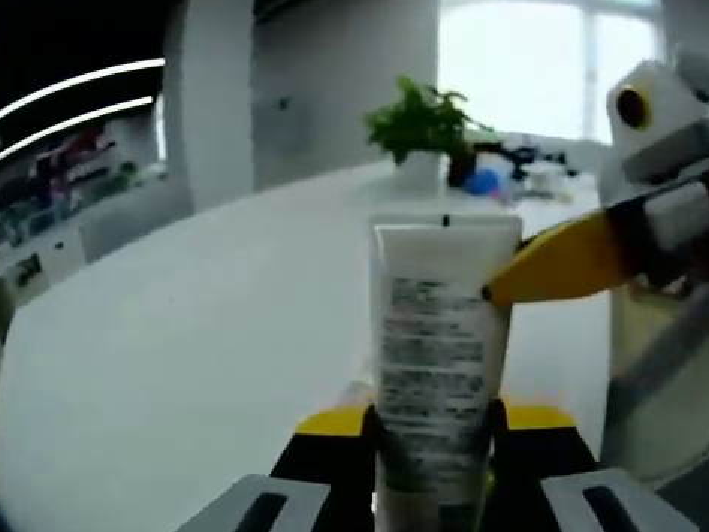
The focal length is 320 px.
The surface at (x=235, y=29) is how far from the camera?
Roughly 2.008 m
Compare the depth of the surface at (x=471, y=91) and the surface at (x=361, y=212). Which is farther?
The surface at (x=471, y=91)
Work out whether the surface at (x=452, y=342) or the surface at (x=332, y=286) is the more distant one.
The surface at (x=332, y=286)
